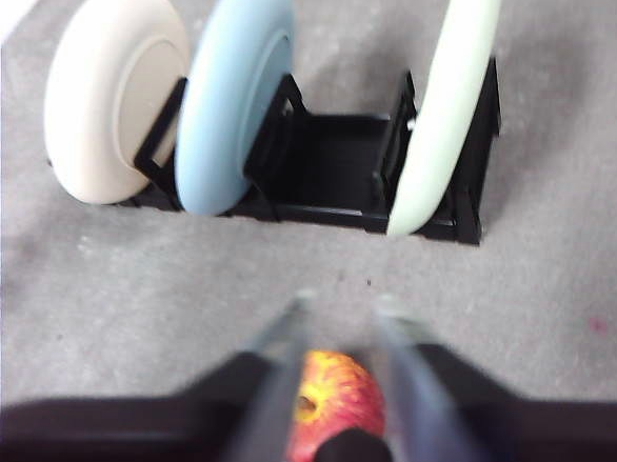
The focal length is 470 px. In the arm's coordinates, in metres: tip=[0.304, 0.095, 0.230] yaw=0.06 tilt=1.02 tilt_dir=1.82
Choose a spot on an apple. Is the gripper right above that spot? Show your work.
Apple: pixel (340, 398)
Where the gripper would land: (436, 447)
Error right in the image ≈ -0.045 m
Error up in the image ≈ 0.016 m
Image right, in the arm's axes = (cos(yaw), sin(yaw)) = (cos(0.06), sin(0.06)) = (0.998, 0.060)
Image up, in the arm's axes = (-sin(yaw), cos(yaw)) = (-0.060, 0.998)
Move = error right · image right + error up · image up = -0.045 · (0.998, 0.060) + 0.016 · (-0.060, 0.998) = (-0.046, 0.013) m
New position = tip + move = (0.304, 0.095) + (-0.046, 0.013) = (0.258, 0.108) m
Length of the move = √((-0.046)² + 0.013²) = 0.048 m
Lined up (within 0.02 m)? 0.048 ≥ 0.02, so no
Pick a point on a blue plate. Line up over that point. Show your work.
Blue plate: pixel (244, 56)
Where the gripper would land: (436, 447)
Error right in the image ≈ -0.081 m
Error up in the image ≈ 0.201 m
Image right, in the arm's axes = (cos(yaw), sin(yaw)) = (cos(0.06), sin(0.06)) = (0.998, 0.060)
Image up, in the arm's axes = (-sin(yaw), cos(yaw)) = (-0.060, 0.998)
Move = error right · image right + error up · image up = -0.081 · (0.998, 0.060) + 0.201 · (-0.060, 0.998) = (-0.093, 0.196) m
New position = tip + move = (0.304, 0.095) + (-0.093, 0.196) = (0.211, 0.291) m
Length of the move = √((-0.093)² + 0.196²) = 0.217 m
Lined up before moving (within 0.02 m)? 0.217 ≥ 0.02, so no
